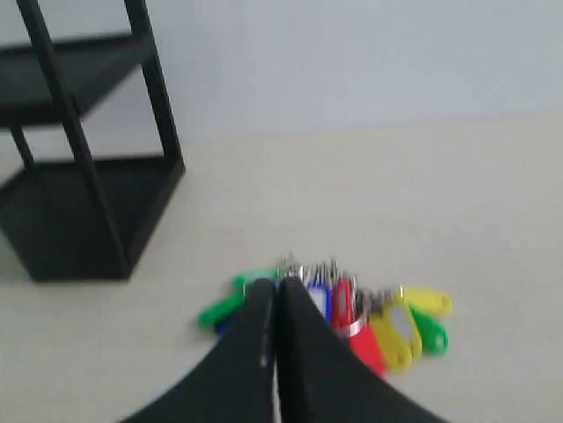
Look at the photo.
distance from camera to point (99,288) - 44 centimeters
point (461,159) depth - 59 centimeters
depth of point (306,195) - 56 centimeters
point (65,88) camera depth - 34 centimeters
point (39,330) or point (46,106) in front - point (46,106)
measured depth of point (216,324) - 38 centimeters
